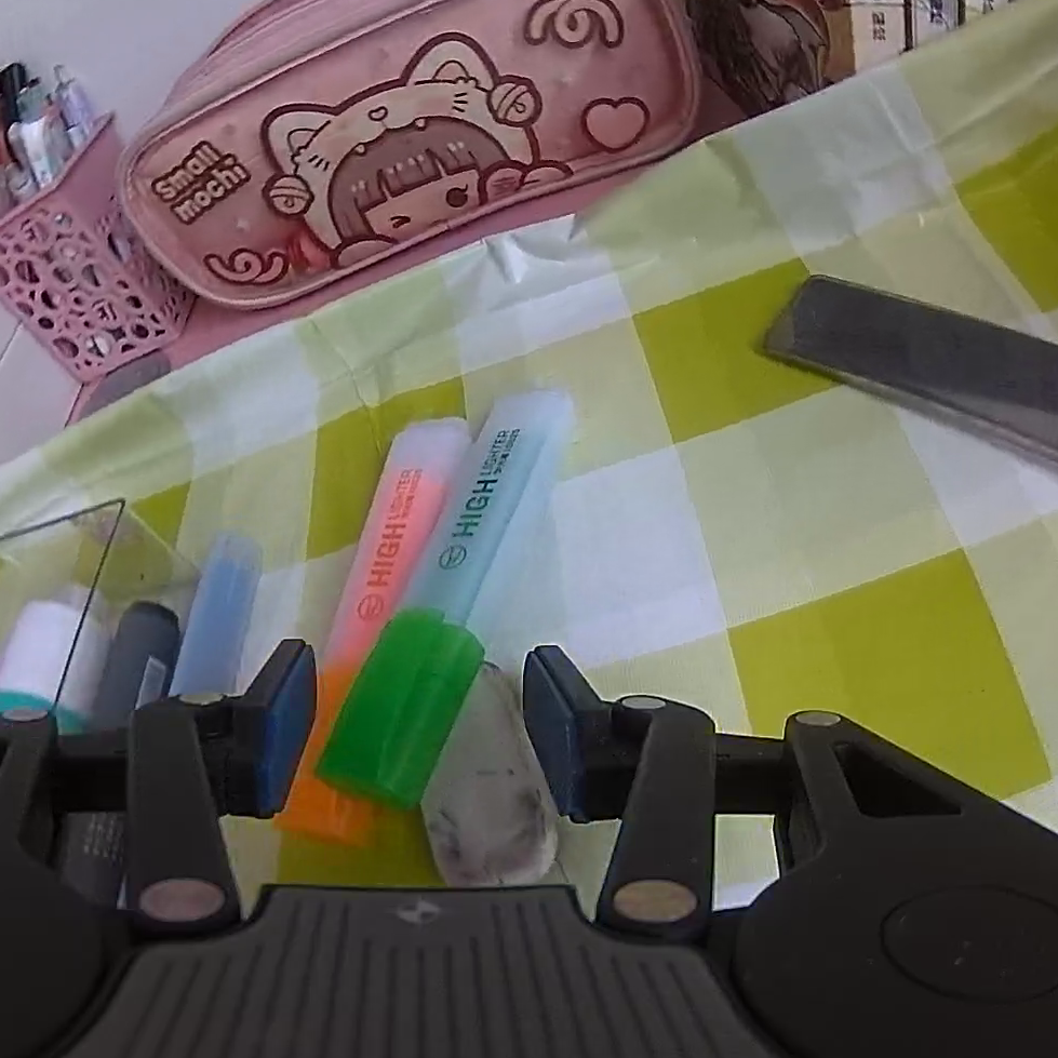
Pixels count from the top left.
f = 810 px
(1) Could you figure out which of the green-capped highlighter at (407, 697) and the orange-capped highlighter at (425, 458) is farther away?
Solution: The orange-capped highlighter.
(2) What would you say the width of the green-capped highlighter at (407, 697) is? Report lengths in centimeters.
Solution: Roughly 2.3 cm.
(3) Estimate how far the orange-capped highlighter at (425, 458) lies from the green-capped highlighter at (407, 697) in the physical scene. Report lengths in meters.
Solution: About 0.074 m apart.
